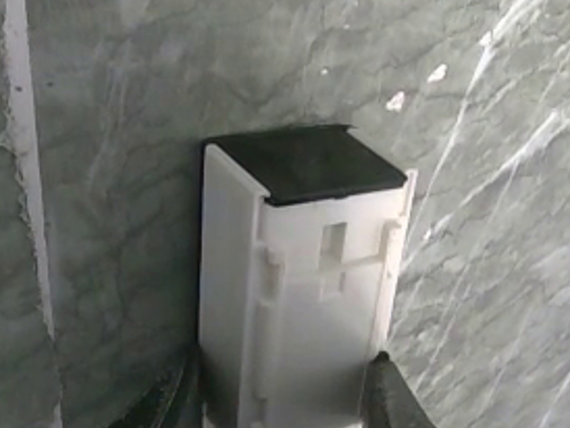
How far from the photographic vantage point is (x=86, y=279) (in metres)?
0.131

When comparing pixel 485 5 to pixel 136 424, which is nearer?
pixel 136 424

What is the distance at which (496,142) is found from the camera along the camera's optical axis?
17.7 cm

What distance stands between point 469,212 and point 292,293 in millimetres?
72

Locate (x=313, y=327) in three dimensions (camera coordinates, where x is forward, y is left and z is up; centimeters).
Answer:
(12.9, -0.5, -1.8)

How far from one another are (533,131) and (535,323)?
0.063m

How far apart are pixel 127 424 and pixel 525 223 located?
0.408 feet

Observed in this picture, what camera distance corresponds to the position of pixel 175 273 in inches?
5.56

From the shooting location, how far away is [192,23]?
0.123 m

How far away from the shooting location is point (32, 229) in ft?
0.401

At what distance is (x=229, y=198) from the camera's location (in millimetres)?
124

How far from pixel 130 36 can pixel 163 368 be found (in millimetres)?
61

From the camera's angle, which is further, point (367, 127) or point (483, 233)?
point (483, 233)

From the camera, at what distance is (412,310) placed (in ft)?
0.609

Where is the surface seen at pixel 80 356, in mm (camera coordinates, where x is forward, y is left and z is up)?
(137, 34, -24)

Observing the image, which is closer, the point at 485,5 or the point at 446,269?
the point at 485,5

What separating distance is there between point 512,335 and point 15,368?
13.7 centimetres

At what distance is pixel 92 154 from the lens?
12.3cm

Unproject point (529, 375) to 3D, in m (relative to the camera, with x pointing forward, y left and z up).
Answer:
(0.233, -0.072, -0.047)

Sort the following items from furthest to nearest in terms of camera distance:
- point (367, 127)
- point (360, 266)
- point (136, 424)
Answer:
point (367, 127) > point (360, 266) > point (136, 424)

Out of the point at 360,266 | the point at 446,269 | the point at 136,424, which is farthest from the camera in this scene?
the point at 446,269

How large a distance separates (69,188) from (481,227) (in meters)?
0.101

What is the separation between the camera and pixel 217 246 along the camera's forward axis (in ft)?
0.427
